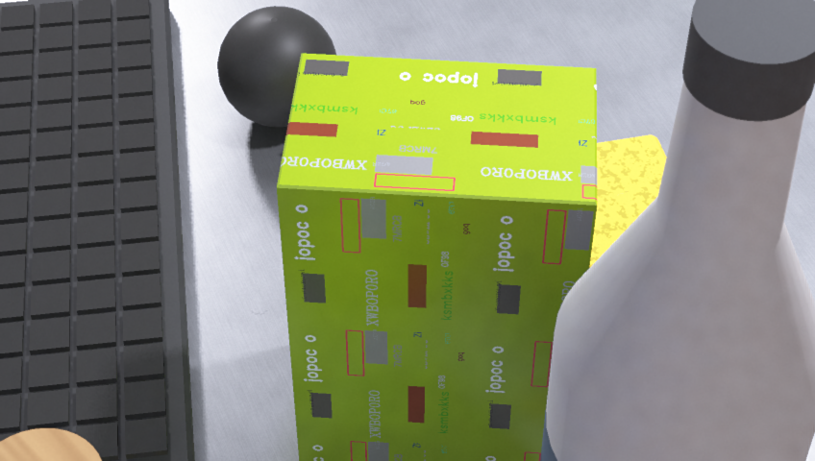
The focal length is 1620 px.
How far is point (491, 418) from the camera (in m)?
0.61
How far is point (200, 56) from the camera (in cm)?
81.0
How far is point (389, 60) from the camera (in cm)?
56.6
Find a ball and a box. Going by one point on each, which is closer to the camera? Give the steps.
Ball: pixel (268, 60), depth ≈ 73.3 cm
Box: pixel (432, 251), depth ≈ 54.1 cm
Compare the depths: 54.1 < 73.3
Answer: box
